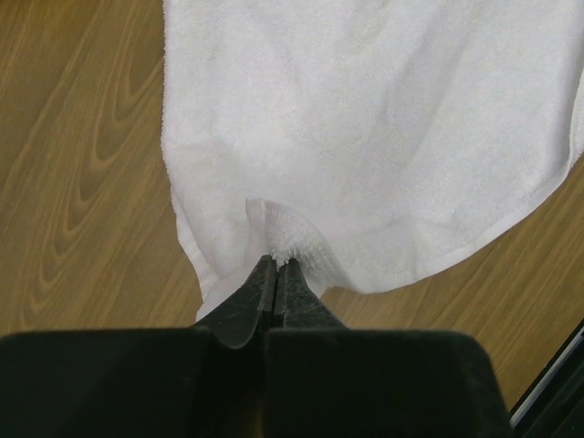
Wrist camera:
<question>what depth is the point at (518, 29) at</question>
<answer>242 mm</answer>
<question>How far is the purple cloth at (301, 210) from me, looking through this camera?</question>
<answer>Not found</answer>
<question>What's the camera's distance to the point at (119, 136)?</question>
<answer>272 mm</answer>
